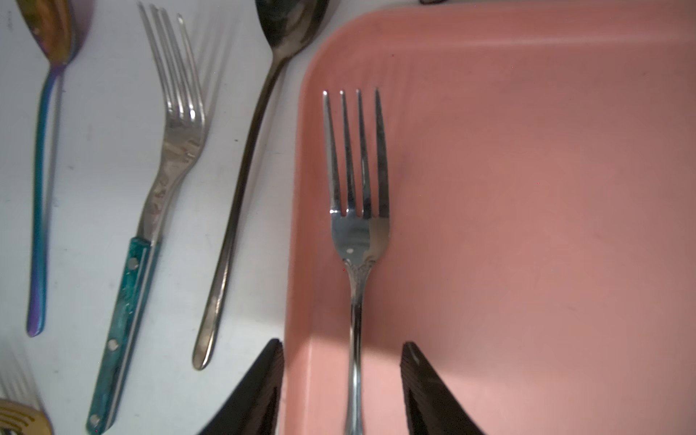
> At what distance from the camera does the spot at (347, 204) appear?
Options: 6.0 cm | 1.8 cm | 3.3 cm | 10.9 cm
10.9 cm
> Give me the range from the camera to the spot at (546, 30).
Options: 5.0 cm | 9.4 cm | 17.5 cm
9.4 cm
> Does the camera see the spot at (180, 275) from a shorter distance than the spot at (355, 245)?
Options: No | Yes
No
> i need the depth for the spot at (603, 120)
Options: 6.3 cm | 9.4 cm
9.4 cm
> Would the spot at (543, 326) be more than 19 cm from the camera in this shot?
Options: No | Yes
No
